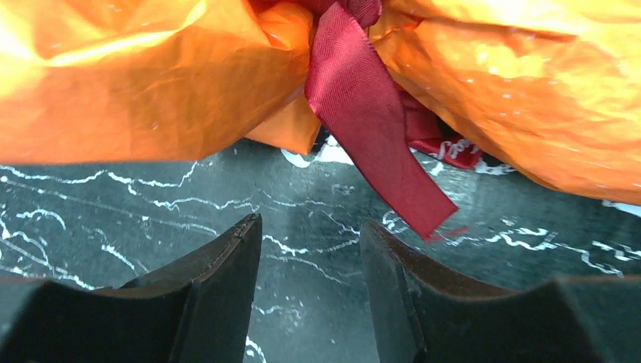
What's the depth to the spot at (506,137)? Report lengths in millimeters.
107 millimeters
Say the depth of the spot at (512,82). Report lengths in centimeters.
9.5 centimeters
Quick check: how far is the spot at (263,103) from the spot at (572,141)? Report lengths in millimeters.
98 millimeters
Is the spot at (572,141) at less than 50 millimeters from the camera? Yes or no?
No
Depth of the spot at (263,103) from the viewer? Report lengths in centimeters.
11.6 centimeters
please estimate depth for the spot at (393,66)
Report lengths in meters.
0.132 meters
